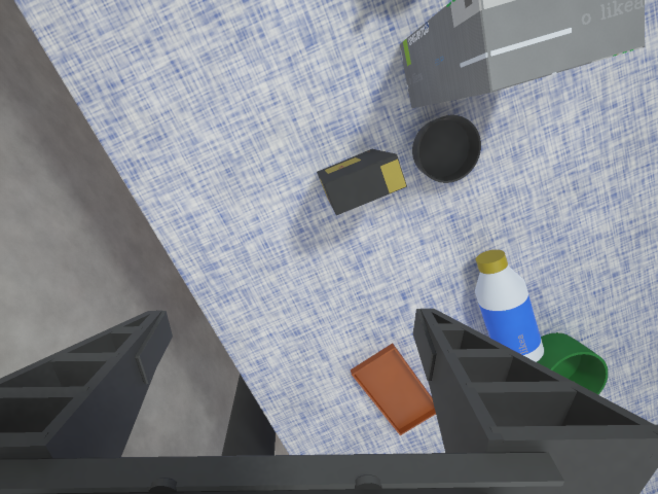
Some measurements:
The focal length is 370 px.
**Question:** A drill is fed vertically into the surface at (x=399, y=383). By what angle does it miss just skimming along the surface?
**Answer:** 90°

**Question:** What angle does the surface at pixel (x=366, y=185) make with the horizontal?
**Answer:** 0°

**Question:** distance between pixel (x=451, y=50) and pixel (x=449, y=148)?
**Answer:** 14 centimeters

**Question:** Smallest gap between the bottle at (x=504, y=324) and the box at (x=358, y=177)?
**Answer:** 14 centimeters

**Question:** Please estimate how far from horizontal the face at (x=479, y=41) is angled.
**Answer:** 88°

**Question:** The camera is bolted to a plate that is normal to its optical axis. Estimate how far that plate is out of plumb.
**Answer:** 72°

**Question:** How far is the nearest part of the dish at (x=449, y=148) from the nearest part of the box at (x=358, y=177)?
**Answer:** 3 centimeters

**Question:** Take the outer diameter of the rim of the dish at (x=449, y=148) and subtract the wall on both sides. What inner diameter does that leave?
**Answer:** 6 centimeters

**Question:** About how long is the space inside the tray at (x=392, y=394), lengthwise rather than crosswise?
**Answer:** 11 centimeters

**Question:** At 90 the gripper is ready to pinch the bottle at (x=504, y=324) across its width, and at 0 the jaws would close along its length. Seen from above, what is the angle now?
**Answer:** 67°

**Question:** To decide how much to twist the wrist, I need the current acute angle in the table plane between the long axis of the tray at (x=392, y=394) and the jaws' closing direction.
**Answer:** 56°

